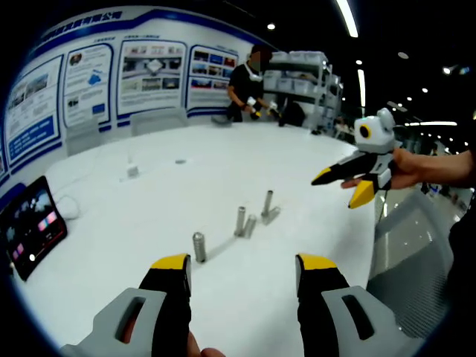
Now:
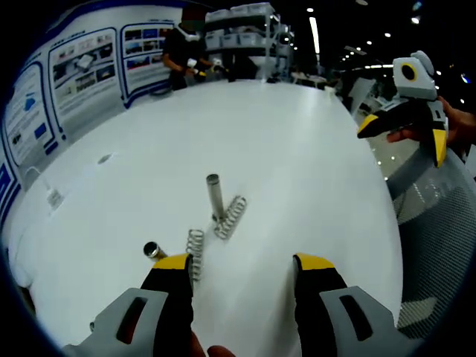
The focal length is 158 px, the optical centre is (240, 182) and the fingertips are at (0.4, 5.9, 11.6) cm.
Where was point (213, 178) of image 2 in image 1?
[271, 192]
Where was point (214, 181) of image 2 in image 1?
[270, 194]
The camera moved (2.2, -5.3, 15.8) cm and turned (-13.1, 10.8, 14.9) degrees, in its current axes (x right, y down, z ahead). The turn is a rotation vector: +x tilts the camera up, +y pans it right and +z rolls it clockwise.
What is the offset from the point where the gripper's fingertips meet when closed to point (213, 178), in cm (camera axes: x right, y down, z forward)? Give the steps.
In image 1: (271, 192)
Lens distortion: small
With the camera's turn undone = (271, 192) rotated by (13.1, -10.8, -14.9) degrees = (238, 152)
Shift in y = 152 - 178 = -26 px
Pixels from centre = 152 - 182 = -30 px
Depth = (focal length · move down - pixels from centre · move ahead) / shift = (158 · (-5.3) - (-30) · 15.8) / (-26) = (-837.4 - (-474)) / (-26) = -363.4 / (-26) = 14.0 cm
Right of the camera = (x - centre x) · depth / focal length = (213 - 240) · 14.0 / 158 = -2.4 cm
Down from the camera = (y - centre y) · depth / focal length = (178 - 182) · 14.0 / 158 = -0.4 cm
Offset = (right, down, depth) - fingertips = (-2.4, -0.4, 14.0) - (0.4, 5.9, 11.6) = (-2.8, -6.3, 2.4) cm
Between the fingers? no
